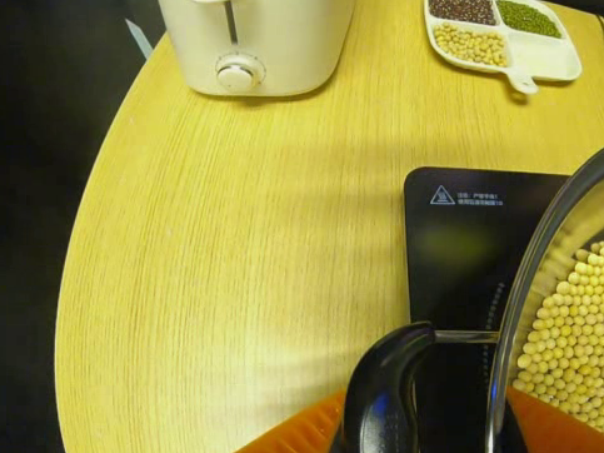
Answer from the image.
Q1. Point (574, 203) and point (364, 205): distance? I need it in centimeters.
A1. about 15.8 centimeters

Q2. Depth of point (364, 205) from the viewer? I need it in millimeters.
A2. about 263 millimeters

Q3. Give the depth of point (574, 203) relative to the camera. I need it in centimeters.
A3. about 11.4 centimeters

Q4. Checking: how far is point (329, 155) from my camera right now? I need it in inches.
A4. about 11.1 inches

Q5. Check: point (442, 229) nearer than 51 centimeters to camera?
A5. yes

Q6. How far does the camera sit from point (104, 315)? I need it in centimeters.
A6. about 24.8 centimeters

